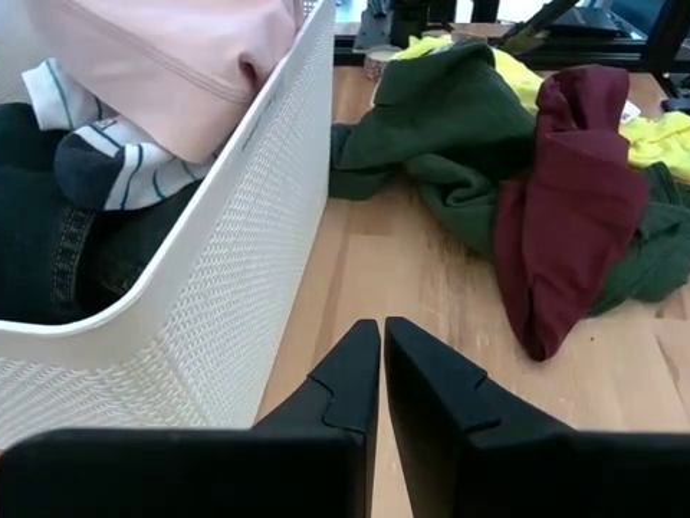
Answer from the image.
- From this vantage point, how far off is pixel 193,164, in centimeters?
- 26.0 cm
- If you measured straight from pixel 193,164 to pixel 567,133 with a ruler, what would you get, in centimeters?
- 32.7 cm
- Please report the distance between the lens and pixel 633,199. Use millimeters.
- 386 mm
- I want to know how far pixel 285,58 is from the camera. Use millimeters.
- 266 mm
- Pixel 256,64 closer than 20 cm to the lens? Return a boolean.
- false
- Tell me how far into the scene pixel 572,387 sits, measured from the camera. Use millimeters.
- 357 mm
